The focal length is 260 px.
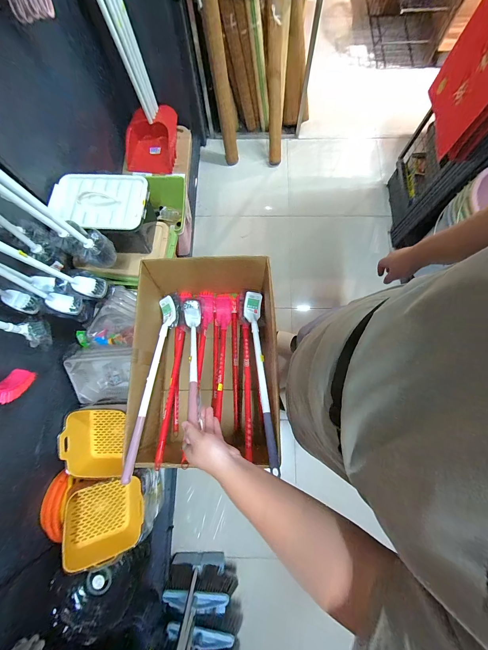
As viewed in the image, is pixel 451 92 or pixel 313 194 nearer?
pixel 451 92

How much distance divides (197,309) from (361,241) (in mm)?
1346

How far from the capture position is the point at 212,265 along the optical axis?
0.790 meters

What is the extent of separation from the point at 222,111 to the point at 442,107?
1229 millimetres

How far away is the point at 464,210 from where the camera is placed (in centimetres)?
101.9

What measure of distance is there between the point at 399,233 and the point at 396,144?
80.3cm

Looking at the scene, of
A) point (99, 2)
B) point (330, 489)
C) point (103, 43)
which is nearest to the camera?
point (330, 489)

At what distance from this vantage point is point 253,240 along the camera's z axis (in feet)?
5.364

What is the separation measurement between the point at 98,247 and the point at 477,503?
0.904 m

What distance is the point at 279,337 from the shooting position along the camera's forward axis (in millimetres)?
1438

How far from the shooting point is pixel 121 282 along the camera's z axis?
108.1 centimetres

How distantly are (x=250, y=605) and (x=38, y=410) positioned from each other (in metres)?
1.224

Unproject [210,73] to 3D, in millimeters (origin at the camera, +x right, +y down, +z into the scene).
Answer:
(-195, -1443, 1493)

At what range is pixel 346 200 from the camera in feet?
5.687

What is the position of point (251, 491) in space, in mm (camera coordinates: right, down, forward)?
(11, 240, 374)

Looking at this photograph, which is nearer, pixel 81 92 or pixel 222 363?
pixel 222 363

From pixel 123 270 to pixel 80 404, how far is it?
59.5cm

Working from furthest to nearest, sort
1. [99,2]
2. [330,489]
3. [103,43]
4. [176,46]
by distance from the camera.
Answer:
[176,46]
[103,43]
[99,2]
[330,489]

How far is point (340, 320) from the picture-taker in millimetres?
421

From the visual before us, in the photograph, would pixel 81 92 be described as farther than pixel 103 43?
Yes

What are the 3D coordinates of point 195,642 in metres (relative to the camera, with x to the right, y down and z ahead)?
(-0.188, 1.230, 1.006)

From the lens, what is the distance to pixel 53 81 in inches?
50.32

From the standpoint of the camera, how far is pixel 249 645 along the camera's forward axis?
41.62 inches
